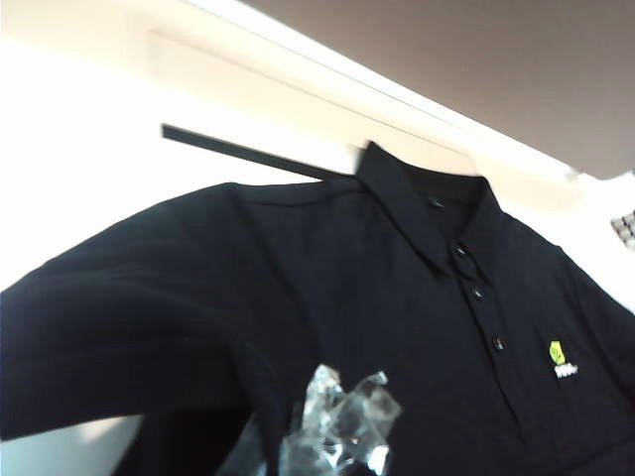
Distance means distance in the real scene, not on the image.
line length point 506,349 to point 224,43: 33 cm
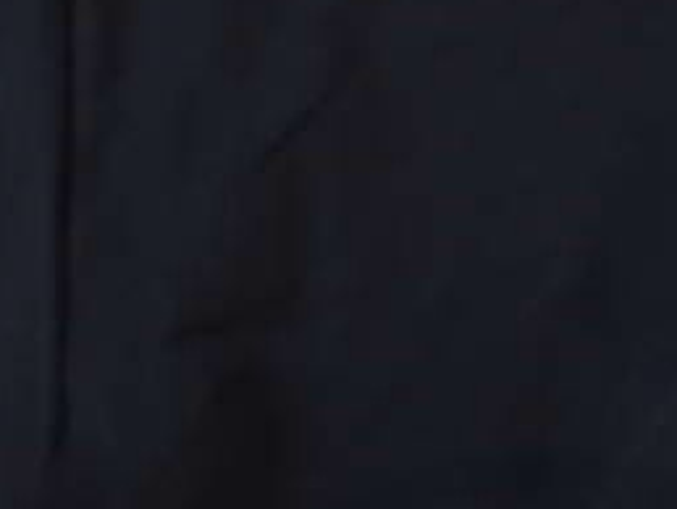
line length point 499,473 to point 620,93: 4 cm
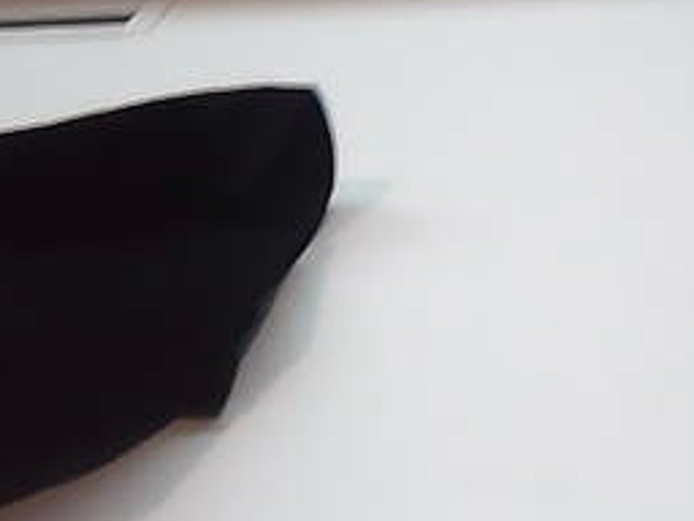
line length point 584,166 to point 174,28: 26 cm
